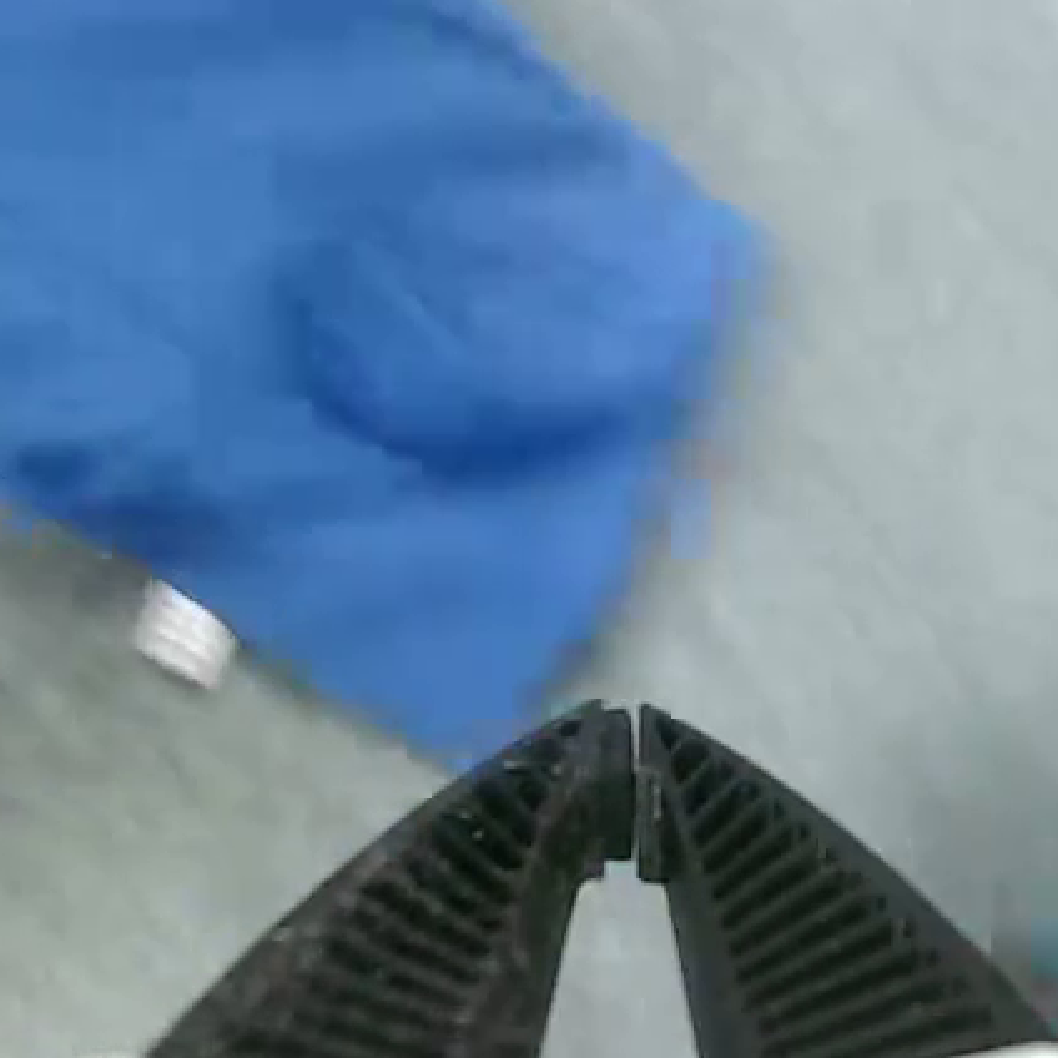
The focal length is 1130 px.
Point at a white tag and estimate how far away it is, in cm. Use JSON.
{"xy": [175, 632], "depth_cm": 24.8}
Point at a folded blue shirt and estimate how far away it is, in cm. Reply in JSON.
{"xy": [340, 350], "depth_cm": 25.0}
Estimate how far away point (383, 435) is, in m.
0.253
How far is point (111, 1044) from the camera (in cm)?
25.3
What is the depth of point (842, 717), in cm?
28.0
